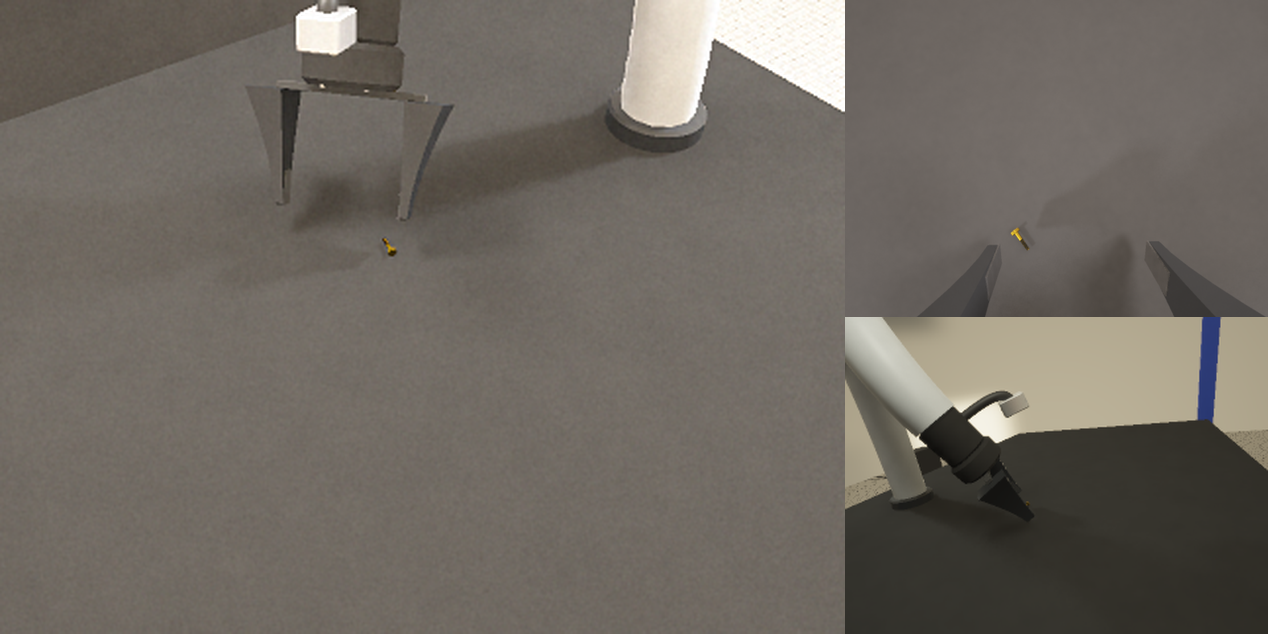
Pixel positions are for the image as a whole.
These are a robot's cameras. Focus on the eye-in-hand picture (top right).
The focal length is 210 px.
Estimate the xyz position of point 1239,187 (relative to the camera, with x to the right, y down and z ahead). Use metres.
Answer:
(0.142, 0.023, 0.166)

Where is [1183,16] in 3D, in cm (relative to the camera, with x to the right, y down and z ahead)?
(13.0, -14.5, 21.9)

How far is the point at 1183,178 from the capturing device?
17.2 cm

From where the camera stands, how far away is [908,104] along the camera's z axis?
0.694 ft

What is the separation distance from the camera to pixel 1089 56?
0.699 feet

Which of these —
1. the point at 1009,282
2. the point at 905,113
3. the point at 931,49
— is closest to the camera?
the point at 1009,282

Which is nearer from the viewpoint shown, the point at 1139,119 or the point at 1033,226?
the point at 1033,226

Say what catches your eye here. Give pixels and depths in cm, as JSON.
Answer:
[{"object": "bolt", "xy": [1020, 238], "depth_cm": 16.2}]

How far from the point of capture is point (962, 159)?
19.0 cm

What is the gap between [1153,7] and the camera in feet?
0.74

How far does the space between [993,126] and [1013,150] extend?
32 millimetres

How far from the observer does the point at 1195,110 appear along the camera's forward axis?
18.8 centimetres

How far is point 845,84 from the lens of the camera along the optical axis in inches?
8.84

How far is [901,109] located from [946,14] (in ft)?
0.41

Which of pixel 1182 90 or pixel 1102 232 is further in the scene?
pixel 1182 90

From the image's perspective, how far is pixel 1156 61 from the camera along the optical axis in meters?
0.20

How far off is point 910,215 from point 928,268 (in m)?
0.05

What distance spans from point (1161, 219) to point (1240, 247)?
0.06m
